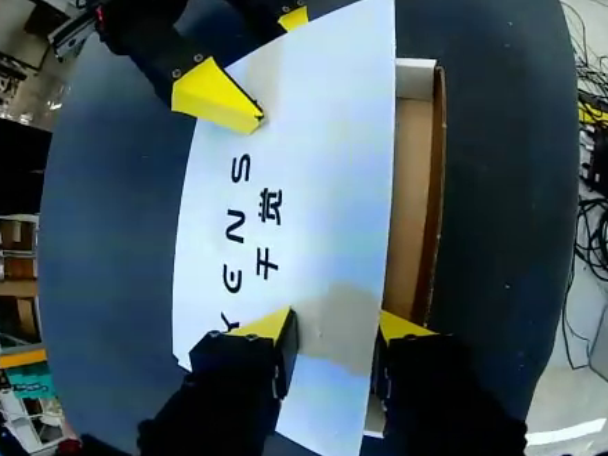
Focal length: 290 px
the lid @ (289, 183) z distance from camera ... 0.112 metres.
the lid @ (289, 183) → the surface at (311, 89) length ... 0.037 metres.
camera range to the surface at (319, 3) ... 0.181 metres.
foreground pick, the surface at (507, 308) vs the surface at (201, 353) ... The surface at (201, 353).
